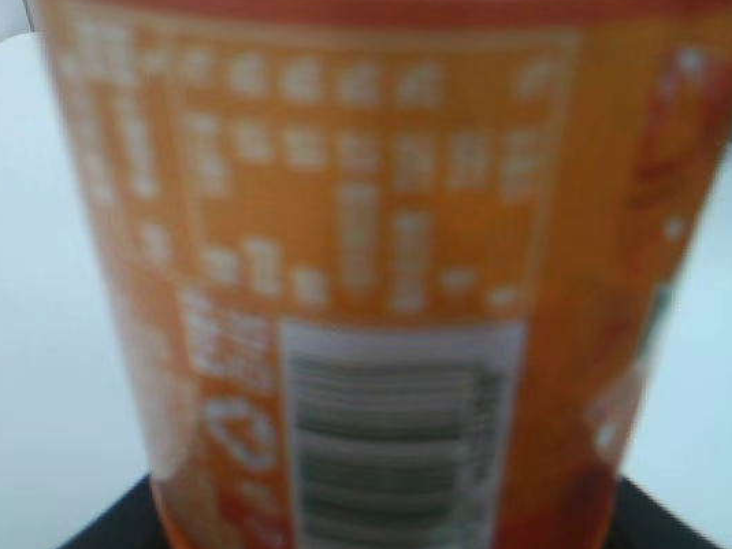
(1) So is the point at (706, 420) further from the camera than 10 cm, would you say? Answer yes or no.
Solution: Yes.
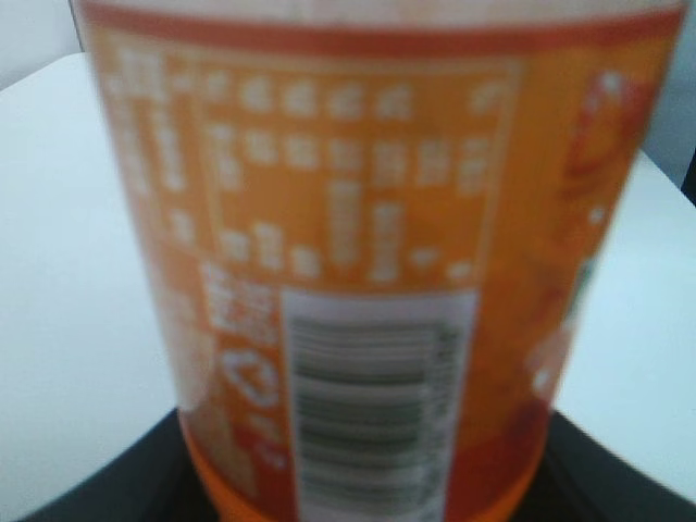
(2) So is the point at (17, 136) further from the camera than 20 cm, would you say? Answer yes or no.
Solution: Yes.
